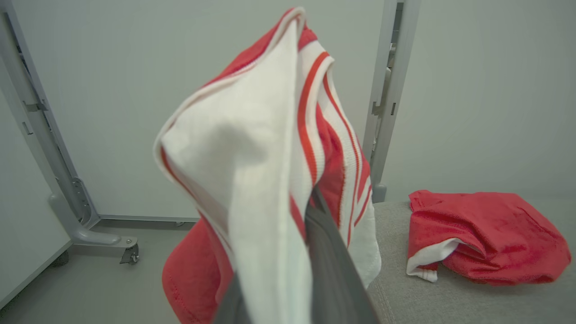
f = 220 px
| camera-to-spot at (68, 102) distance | 64 centimeters. |
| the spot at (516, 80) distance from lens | 57 centimeters. |
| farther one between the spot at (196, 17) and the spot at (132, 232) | The spot at (132, 232). |
